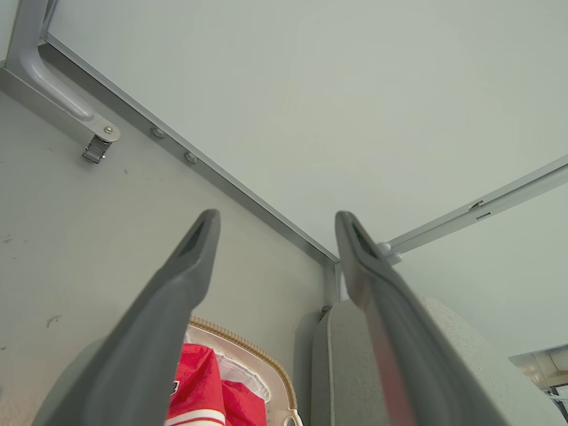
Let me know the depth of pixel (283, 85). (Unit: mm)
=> 550 mm.
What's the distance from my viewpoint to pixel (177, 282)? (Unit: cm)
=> 7.4 cm.
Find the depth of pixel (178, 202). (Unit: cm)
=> 64.8 cm.
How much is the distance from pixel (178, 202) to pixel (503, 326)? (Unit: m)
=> 1.236 m.
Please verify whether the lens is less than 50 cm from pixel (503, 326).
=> No.
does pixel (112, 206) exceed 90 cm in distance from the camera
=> No.
